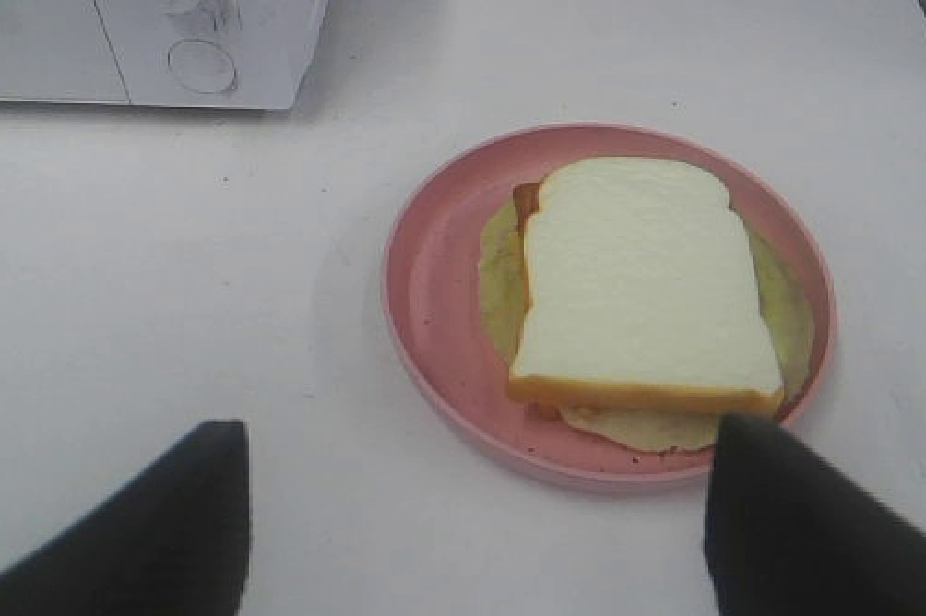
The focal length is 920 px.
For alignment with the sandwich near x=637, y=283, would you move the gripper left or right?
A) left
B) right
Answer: B
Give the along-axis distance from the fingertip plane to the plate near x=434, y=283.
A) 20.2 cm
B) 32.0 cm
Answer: B
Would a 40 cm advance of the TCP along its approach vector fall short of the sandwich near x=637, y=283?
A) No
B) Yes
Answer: A
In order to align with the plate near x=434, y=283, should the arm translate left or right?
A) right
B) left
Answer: B
